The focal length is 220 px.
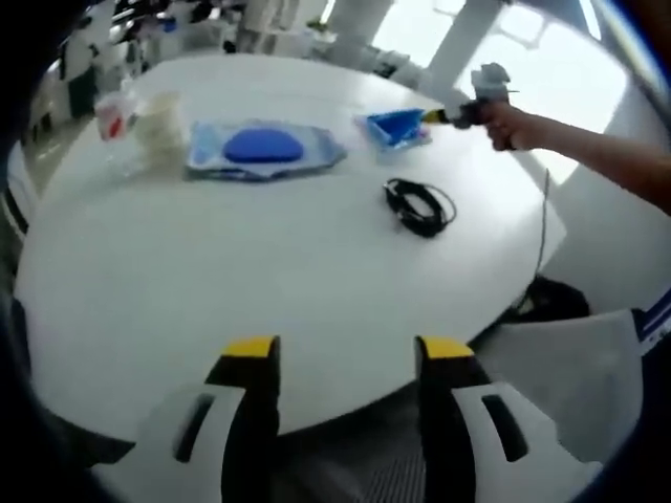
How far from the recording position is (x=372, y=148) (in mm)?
377

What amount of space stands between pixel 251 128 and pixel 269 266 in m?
0.219

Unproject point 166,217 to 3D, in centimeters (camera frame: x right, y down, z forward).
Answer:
(-18.1, -3.0, 17.0)

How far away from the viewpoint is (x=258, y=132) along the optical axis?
269 mm

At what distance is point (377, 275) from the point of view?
0.223m

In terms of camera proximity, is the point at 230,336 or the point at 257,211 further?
the point at 257,211

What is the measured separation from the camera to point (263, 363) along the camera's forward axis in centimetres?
8.2

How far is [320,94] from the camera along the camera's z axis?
47.5 cm

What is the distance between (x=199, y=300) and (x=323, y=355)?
0.109m

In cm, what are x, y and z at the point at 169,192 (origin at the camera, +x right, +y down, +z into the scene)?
(-19.5, -6.1, 18.6)

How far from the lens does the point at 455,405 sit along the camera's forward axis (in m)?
0.055

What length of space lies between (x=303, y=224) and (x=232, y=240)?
7.5cm

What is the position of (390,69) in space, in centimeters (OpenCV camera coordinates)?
(51.4, -198.7, 186.9)

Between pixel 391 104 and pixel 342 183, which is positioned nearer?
pixel 342 183

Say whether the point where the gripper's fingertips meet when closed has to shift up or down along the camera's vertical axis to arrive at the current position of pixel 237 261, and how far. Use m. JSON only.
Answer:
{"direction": "up", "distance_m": 0.038}

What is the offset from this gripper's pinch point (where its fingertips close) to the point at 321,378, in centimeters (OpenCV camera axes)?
(-1.5, 5.1, 2.5)

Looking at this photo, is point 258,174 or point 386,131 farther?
point 386,131

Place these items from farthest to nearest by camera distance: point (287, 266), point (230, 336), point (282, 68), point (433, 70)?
point (433, 70)
point (282, 68)
point (287, 266)
point (230, 336)

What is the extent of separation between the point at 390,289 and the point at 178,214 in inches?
9.09

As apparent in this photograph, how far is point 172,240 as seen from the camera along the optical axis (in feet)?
0.532

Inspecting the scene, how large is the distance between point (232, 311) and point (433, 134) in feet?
2.322

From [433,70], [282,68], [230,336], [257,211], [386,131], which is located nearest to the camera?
[230,336]

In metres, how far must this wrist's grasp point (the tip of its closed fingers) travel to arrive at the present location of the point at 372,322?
0.075

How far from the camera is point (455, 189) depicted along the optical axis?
414 mm

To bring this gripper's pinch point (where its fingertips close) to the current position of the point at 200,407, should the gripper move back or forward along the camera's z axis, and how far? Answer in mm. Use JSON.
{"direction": "back", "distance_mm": 74}

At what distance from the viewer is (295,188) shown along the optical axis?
0.252 meters

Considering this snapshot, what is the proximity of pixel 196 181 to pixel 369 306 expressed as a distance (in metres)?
0.233
